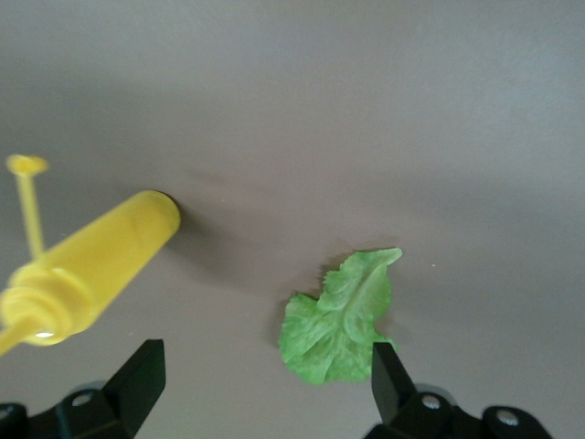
### From the camera's view, to which side is the leaf displaced from the gripper, right or left? Answer in JSON.
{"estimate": "right"}

### Is the yellow mustard bottle located at [51, 299] most distant from the left or right edge of the photo? Answer in JSON.
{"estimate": "right"}

### Under the convention that brightness falls off with distance from the lens in a depth image, which object shows up more dimly, the leaf or the yellow mustard bottle located at [51, 299]? Answer in JSON.
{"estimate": "the leaf"}

### From the camera's viewpoint, on which side of the leaf is the yellow mustard bottle located at [51, 299] not located: right or left? Answer in JSON.
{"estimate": "right"}

